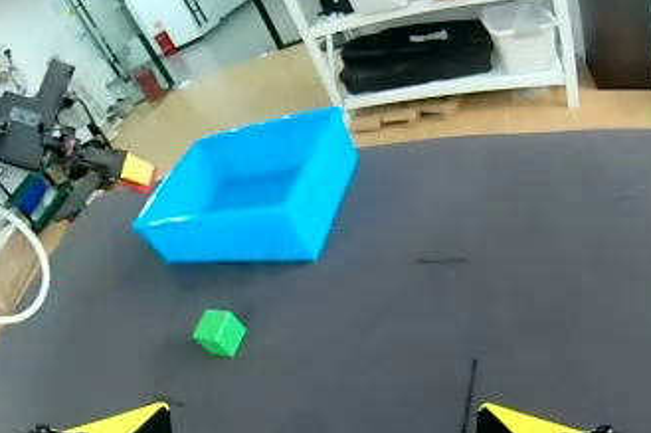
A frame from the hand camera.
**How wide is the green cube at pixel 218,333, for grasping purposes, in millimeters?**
45 millimeters

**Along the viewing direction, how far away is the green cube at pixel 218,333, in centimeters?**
That's 35 centimeters.

